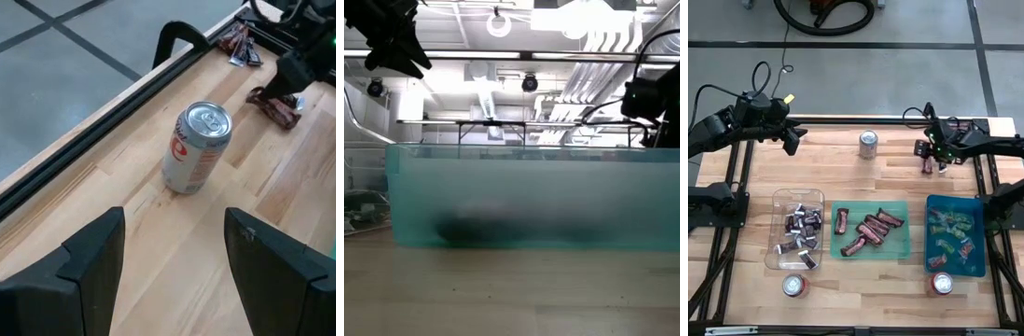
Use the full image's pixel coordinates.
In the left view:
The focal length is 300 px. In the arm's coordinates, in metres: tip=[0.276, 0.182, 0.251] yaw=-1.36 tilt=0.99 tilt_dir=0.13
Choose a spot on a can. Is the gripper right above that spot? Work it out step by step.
Can: at (197, 147)
Spot straight below the gripper: (128, 333)
Error right in the picture ≈ 0.061 m
Error up in the picture ≈ 0.170 m
Picture right, in the arm's axes = (cos(yaw), sin(yaw)) = (cos(-1.36), sin(-1.36)) = (0.209, -0.978)
Picture up, in the arm's axes = (-sin(yaw), cos(yaw)) = (0.978, 0.209)
Move = error right × picture right + error up × picture up = 0.061 × (0.209, -0.978) + 0.170 × (0.978, 0.209) = (0.179, -0.024) m
Target = tip + move = (0.276, 0.182) + (0.179, -0.024) = (0.455, 0.158) m
Distance to move = √(0.179² + (-0.024)²) = 0.181 m
Lined up (within 0.02 m)? 0.181 ≥ 0.02, so no
